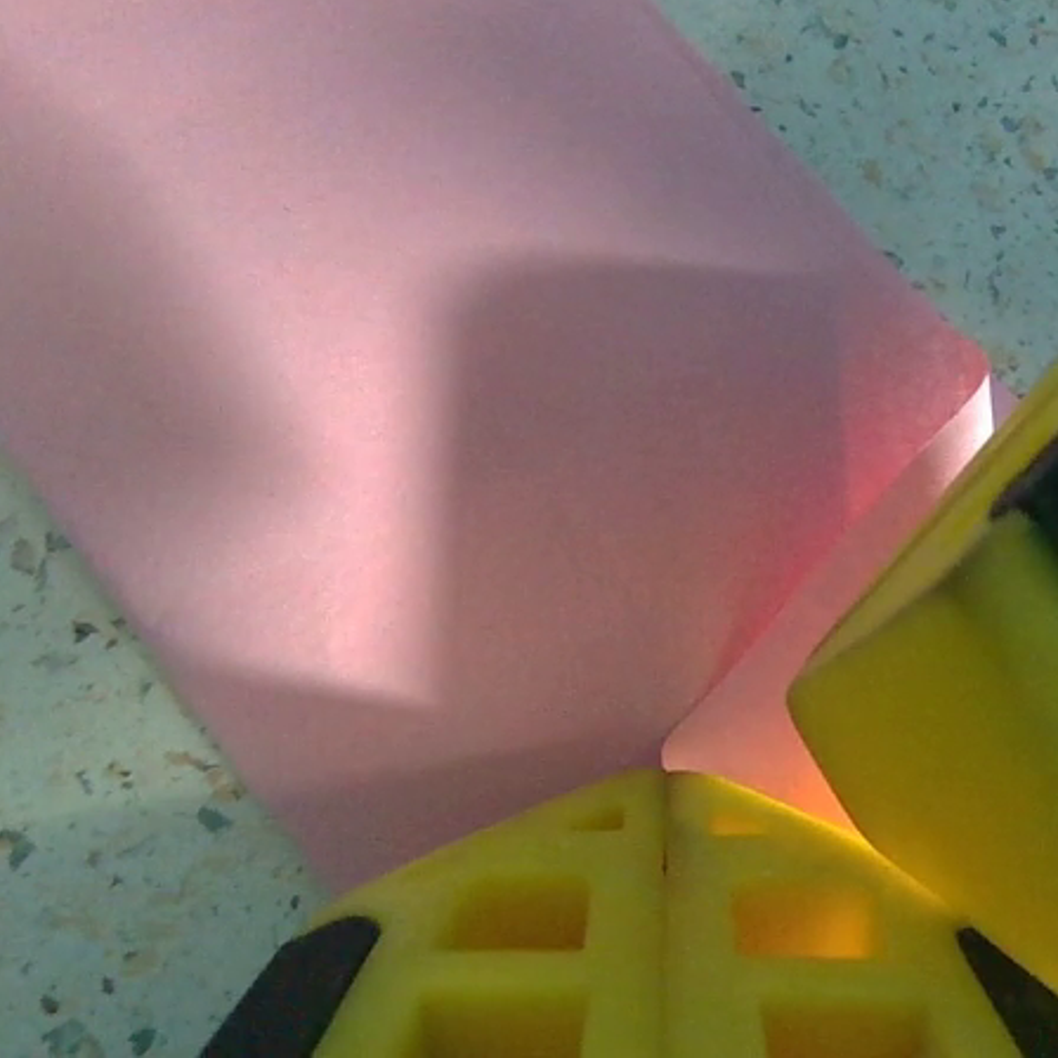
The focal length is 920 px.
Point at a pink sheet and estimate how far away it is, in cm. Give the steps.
Position in the image: (412, 327)
Opposite edges: (82, 546), (722, 81)
Apparent size = sqrt((722 - 82)**2 + (546 - 81)**2) = 791 px
Physical size ~ 9.8 cm
Distance from the camera = focal length * physical size / apparent size = 920 * 9.8 / 791 = 11.4 cm
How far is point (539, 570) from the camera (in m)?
0.102
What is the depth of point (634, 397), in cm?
11.0
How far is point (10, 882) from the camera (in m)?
0.084
